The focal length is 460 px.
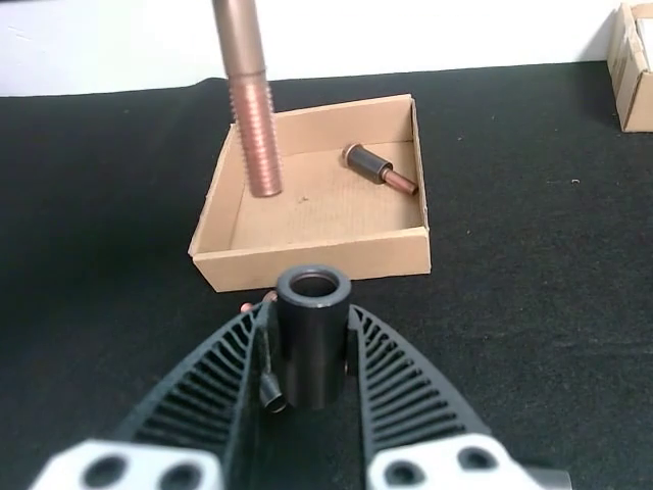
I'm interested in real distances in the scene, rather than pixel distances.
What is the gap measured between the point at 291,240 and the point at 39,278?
21.6cm

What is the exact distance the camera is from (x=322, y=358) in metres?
0.124

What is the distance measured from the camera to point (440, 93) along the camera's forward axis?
0.438 metres

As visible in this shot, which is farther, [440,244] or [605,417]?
[440,244]

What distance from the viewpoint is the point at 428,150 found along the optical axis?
0.387 metres

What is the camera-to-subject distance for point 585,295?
0.896 ft

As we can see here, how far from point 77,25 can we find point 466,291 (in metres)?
0.492

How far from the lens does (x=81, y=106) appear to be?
0.580 metres

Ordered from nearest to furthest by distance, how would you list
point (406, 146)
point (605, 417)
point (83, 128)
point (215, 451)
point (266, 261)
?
point (215, 451), point (605, 417), point (266, 261), point (406, 146), point (83, 128)

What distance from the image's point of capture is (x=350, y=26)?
0.443m

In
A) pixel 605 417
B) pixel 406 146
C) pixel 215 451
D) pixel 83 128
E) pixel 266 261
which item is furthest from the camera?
pixel 83 128

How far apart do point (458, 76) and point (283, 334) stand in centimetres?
39.9

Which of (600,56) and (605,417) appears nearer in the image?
(605,417)

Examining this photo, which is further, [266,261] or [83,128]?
[83,128]

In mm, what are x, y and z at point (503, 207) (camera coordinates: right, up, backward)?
(129, 22, -330)

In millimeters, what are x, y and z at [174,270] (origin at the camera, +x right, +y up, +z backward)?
(-114, -25, -359)

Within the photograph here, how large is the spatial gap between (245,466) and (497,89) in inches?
16.48

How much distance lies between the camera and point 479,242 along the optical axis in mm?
315

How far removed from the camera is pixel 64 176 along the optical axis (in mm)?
481

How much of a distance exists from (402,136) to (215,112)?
0.708 feet

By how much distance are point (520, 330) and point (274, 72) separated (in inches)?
14.39

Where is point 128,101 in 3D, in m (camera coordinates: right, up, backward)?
(-0.233, 0.164, -0.559)

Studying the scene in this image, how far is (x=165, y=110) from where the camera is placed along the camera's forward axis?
20.61 inches
